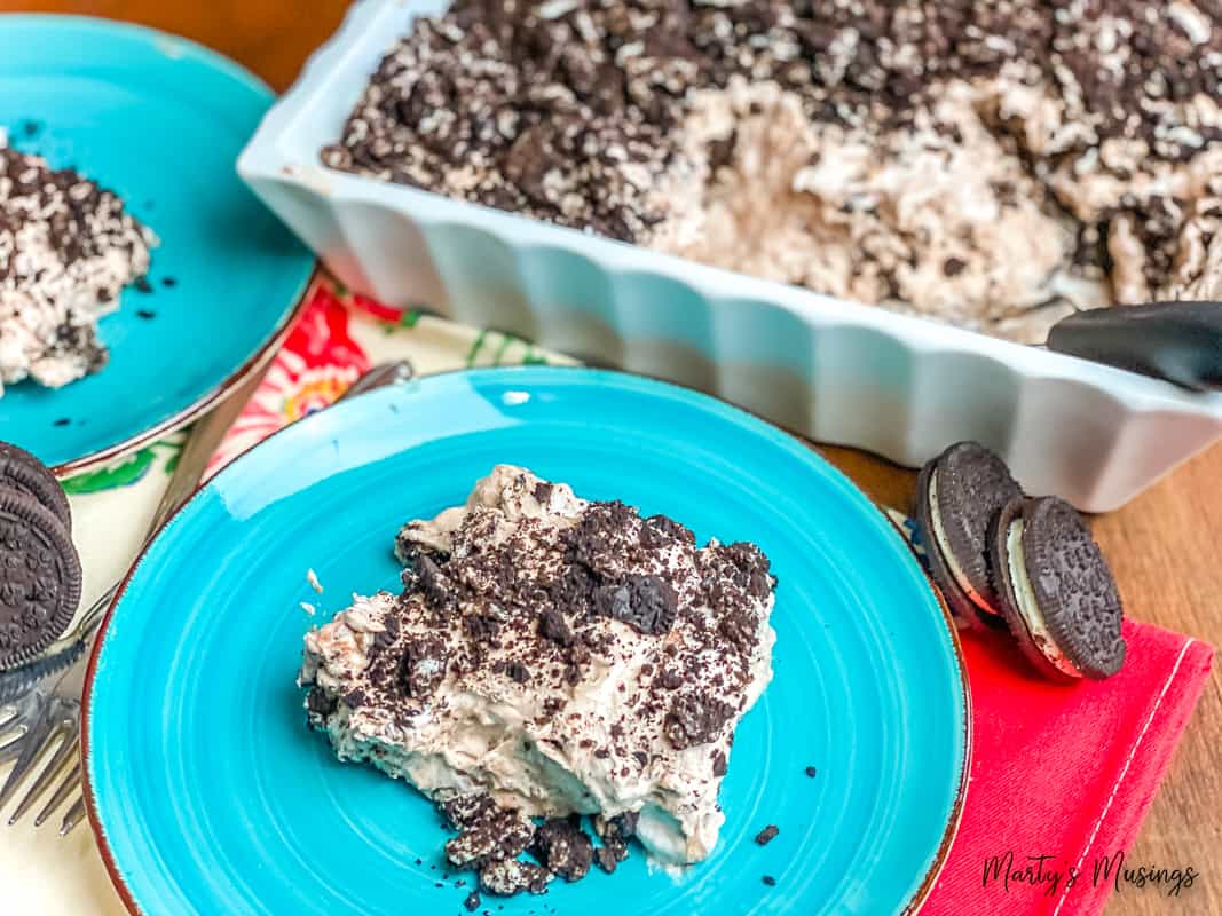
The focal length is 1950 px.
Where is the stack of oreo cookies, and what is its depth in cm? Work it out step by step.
Location: (1018, 565)
Edges: (928, 464), (1116, 670)
Span in pixels = sqrt((1116 - 928)^2 + (670 - 464)^2) = 279 px
Actual span: about 6.3 cm
Depth = focal length * actual span / span in pixels = 1950 * 6.3 / 279 = 44.0 cm
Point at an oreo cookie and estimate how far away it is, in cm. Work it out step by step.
Location: (1057, 589)
Edges: (1018, 498), (1096, 679)
Span in pixels = sqrt((1096 - 1018)^2 + (679 - 498)^2) = 197 px
Actual span: about 4.4 cm
Depth = focal length * actual span / span in pixels = 1950 * 4.4 / 197 = 43.6 cm
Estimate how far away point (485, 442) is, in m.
0.468
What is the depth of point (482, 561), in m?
0.414
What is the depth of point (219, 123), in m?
0.555
